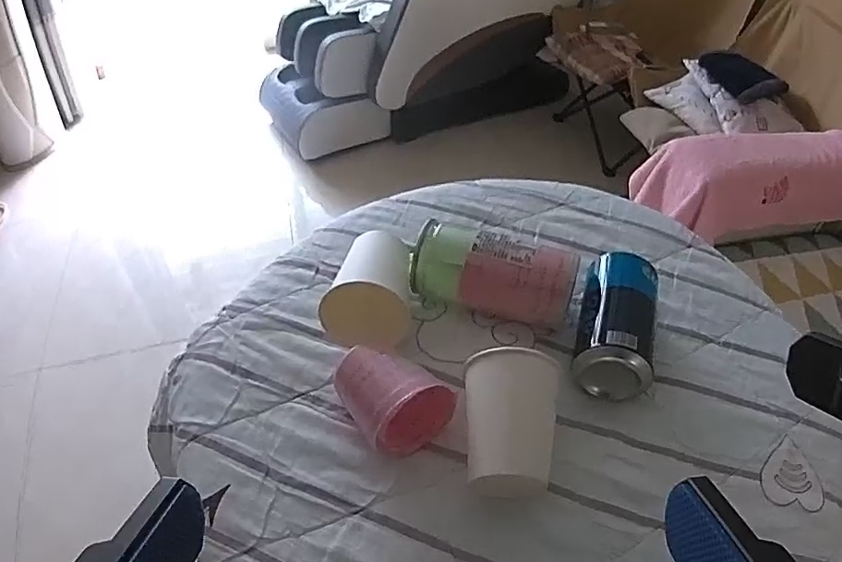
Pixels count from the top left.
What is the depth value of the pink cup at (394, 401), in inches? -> 14.1 inches.
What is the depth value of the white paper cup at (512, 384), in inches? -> 14.5 inches.
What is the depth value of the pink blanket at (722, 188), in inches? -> 36.2 inches.
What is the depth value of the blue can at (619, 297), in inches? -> 16.6 inches.
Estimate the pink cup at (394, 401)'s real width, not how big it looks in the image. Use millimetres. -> 57 millimetres.
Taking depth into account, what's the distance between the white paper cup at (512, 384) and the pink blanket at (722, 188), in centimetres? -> 78.1 centimetres.
